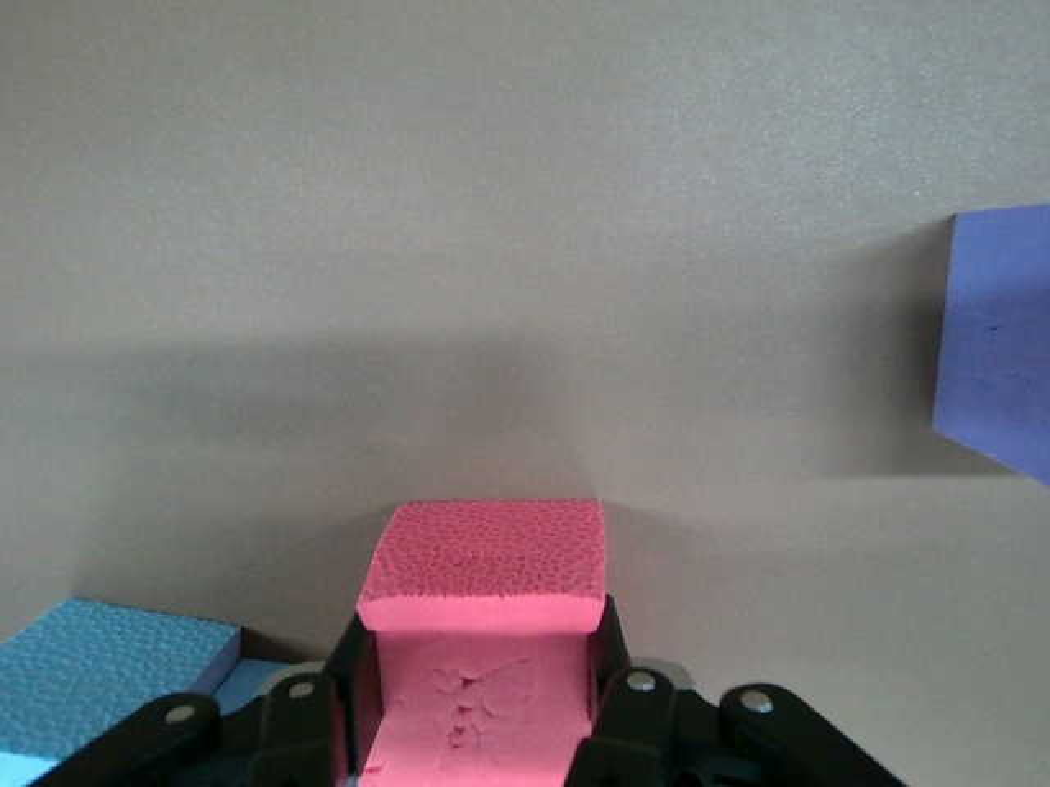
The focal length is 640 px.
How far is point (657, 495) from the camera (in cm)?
18.8
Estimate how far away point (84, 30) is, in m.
0.169
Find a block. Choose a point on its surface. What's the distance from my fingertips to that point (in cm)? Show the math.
Where the fingertips would meet: at (487, 627), depth ≈ 16.4 cm
Block: at (993, 376), depth ≈ 15.0 cm
Forward = object depth − fingertip depth = 15.0 − 16.4 = -1.4 cm
Right of the fingertips ≈ 12.1 cm
Down from the fingertips ≈ -6.4 cm
Total distance = √(forward² + right² + down²) = √((-1.4)² + 12.1² + (-6.4)²) = 13.8 cm
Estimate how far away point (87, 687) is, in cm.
17.5
